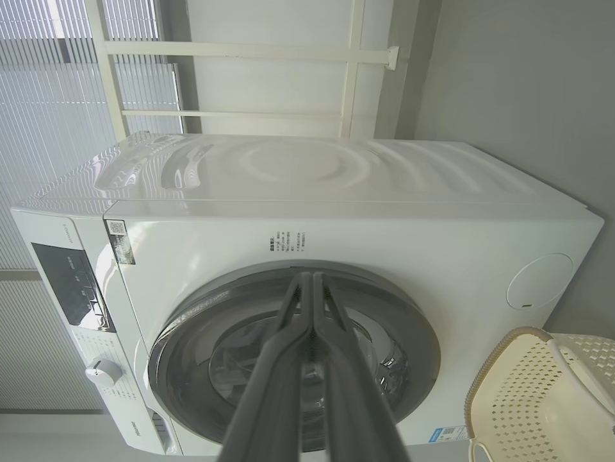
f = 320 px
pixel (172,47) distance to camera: 43 inches
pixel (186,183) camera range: 19 inches
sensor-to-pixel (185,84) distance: 47 inches
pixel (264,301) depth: 16 inches
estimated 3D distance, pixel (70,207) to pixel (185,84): 38 inches
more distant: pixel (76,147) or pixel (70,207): pixel (76,147)
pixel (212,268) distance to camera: 16 inches
